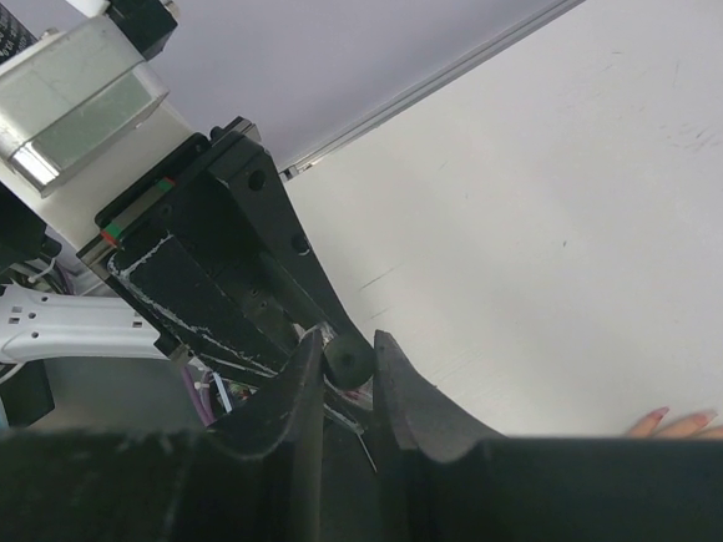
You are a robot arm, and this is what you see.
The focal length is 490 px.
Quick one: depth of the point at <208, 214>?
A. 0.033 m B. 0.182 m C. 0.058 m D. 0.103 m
B
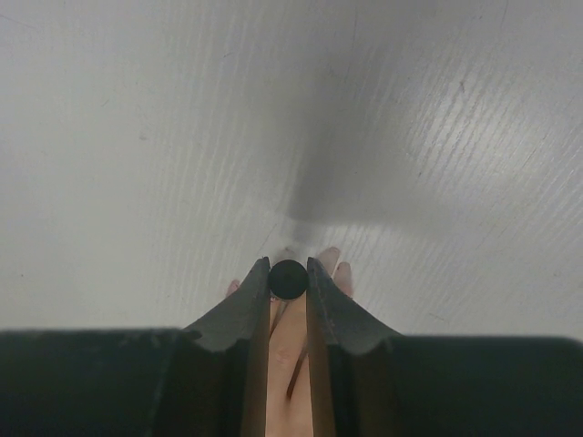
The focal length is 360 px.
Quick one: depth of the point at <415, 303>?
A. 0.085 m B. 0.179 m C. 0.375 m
B
